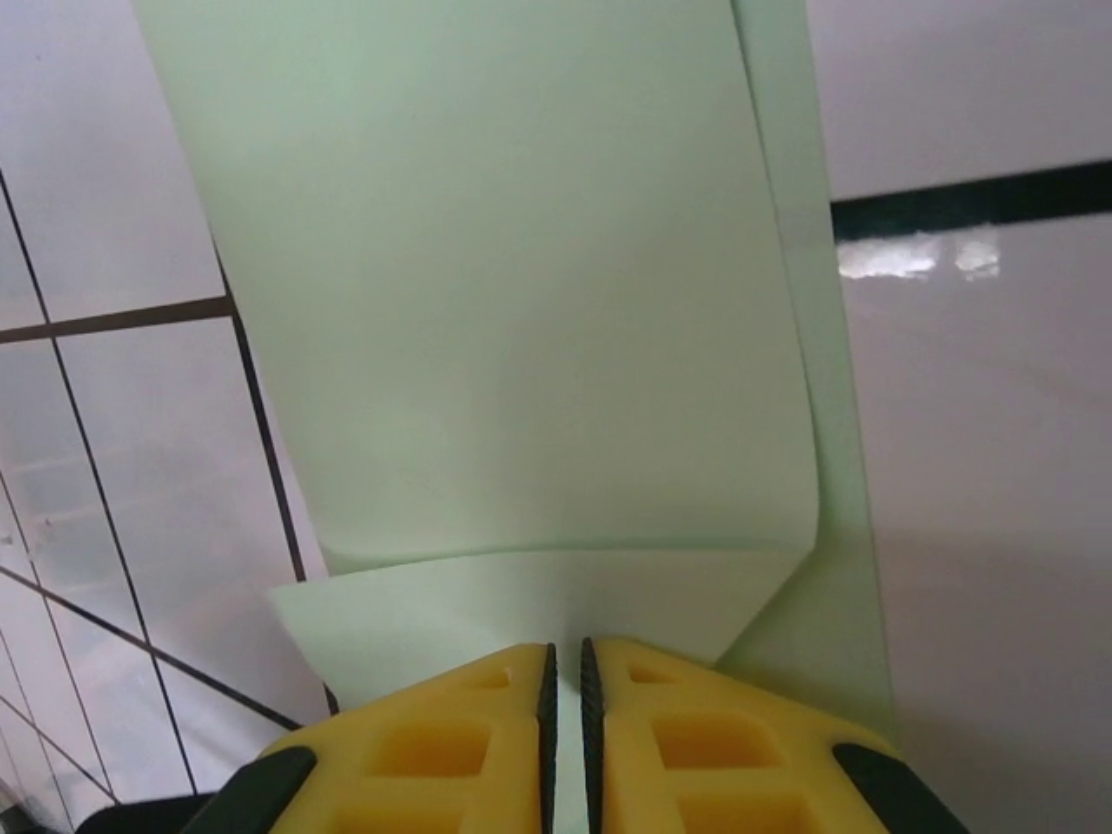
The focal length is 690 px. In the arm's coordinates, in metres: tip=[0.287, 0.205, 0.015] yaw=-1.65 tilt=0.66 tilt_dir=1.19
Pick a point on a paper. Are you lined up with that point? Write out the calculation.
Paper: pixel (492, 218)
Going straight down, the gripper lands at: (592, 658)
Error right in the picture ~ -0.014 m
Error up in the picture ~ 0.060 m
Picture right, in the arm's axes = (cos(yaw), sin(yaw)) = (cos(-1.65), sin(-1.65)) = (-0.079, -0.997)
Picture up, in the arm's axes = (-sin(yaw), cos(yaw)) = (0.997, -0.079)
Move = error right * picture right + error up * picture up = -0.014 * (-0.079, -0.997) + 0.060 * (0.997, -0.079) = (0.061, 0.009) m
Target = tip + move = (0.287, 0.205) + (0.061, 0.009) = (0.348, 0.214) m
Distance to move = sqrt(0.061**2 + 0.009**2) = 0.062 m
Lined up (within 0.02 m)? 0.062 >= 0.02, so no
